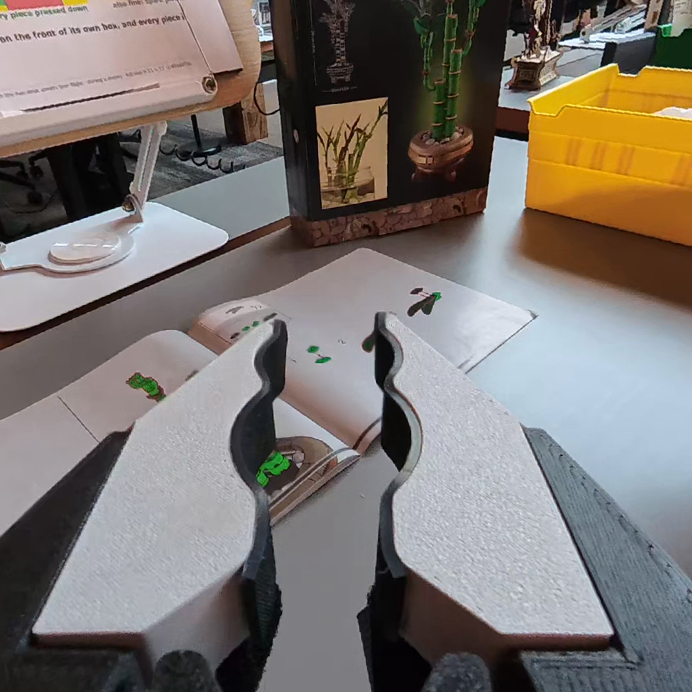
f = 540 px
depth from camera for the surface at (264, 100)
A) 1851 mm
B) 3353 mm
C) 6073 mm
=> B)
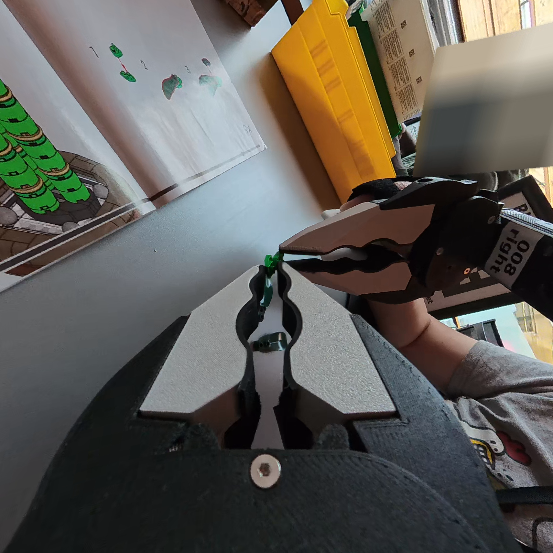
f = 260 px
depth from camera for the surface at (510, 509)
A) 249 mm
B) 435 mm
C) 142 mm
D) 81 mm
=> A)
